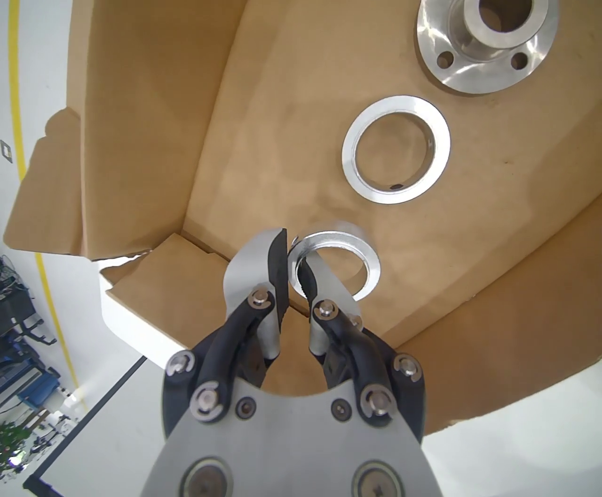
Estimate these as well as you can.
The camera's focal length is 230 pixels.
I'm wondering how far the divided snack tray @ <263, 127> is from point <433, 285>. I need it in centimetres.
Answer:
No divided snack tray in this image
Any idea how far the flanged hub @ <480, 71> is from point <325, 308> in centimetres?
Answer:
About 11.7 cm
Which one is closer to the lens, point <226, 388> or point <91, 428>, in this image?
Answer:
Point <226, 388>
